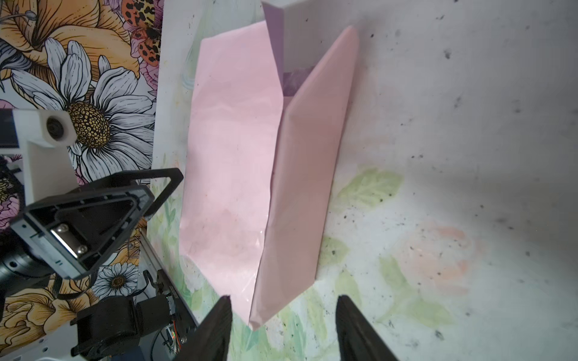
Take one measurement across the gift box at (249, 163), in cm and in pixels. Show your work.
Real span ~ 14.7 cm
Edge pixels: (187, 152), (332, 180)
Span in the image = sqrt((332 - 187)**2 + (180 - 152)**2) = 148 px
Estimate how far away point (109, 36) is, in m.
0.494
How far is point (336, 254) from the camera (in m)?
0.185
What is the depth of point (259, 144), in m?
0.138
